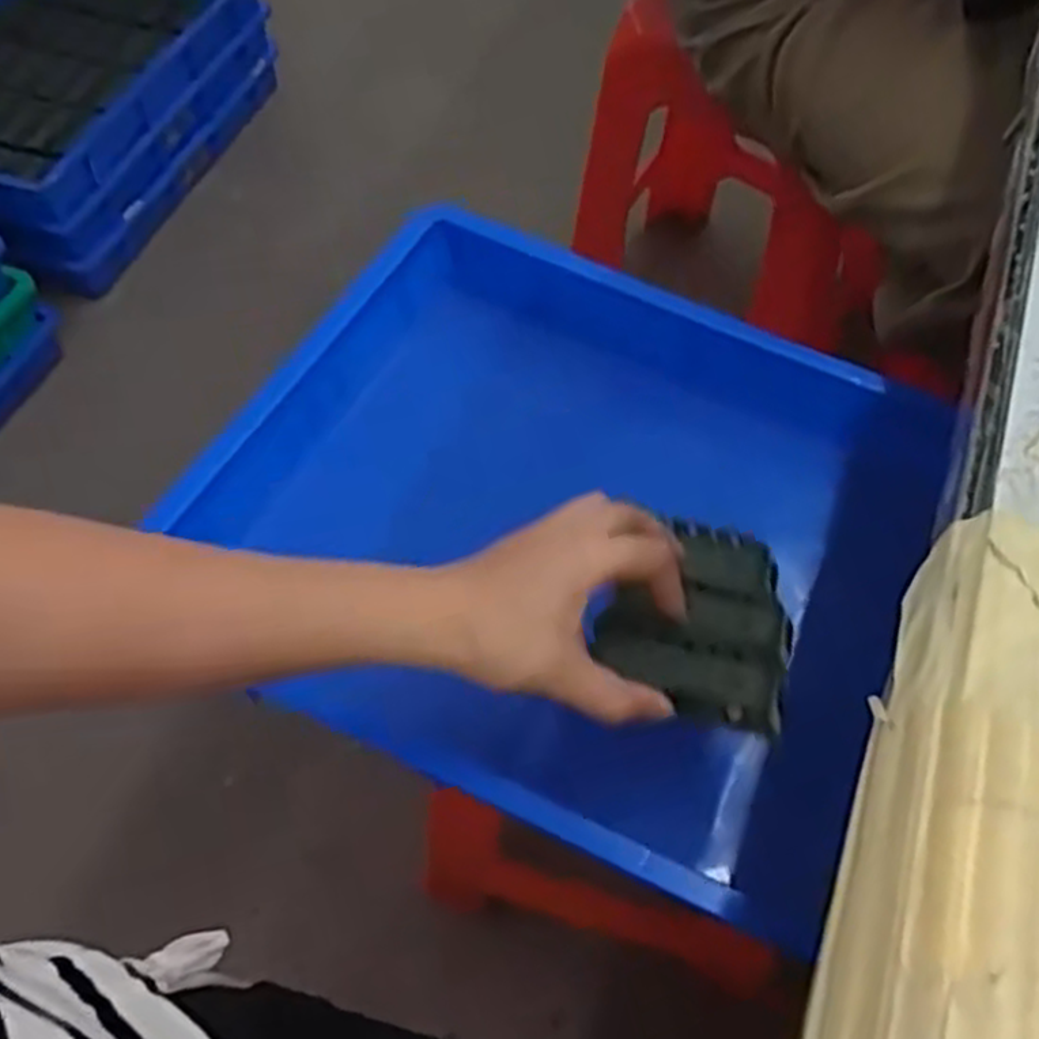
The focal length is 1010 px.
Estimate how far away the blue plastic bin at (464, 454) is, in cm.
66.4
